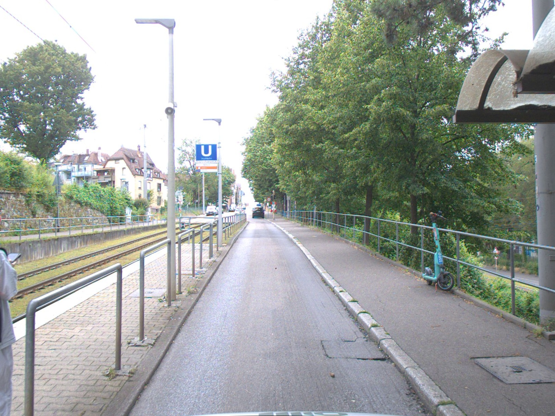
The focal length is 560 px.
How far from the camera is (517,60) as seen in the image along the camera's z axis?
469cm

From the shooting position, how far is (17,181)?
29446mm

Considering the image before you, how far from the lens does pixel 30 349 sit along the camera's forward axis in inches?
119

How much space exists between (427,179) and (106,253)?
18907mm

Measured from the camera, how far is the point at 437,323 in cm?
697

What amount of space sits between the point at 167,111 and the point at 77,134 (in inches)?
1660

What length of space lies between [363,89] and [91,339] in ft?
31.6

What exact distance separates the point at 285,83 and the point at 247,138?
187ft

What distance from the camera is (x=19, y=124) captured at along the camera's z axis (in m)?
45.8

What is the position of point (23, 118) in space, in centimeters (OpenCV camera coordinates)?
(-2021, -680, 4446)

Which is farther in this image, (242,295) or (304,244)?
(304,244)

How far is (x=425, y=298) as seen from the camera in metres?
8.80

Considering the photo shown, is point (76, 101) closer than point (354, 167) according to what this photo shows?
No

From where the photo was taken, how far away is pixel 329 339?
6.68 meters

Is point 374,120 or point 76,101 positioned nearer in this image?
point 374,120

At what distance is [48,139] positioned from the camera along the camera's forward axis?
1805 inches

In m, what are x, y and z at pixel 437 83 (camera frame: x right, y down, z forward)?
(3.91, -2.90, 13.66)

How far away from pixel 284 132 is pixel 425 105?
7.79 m

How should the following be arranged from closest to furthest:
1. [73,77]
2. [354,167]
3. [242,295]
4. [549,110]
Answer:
1. [549,110]
2. [242,295]
3. [354,167]
4. [73,77]

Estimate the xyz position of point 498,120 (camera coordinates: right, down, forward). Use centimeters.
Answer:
(231, -87, 586)

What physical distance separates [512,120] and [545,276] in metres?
2.94

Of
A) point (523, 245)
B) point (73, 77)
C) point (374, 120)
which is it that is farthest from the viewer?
point (73, 77)

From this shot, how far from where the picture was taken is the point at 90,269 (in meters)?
21.6
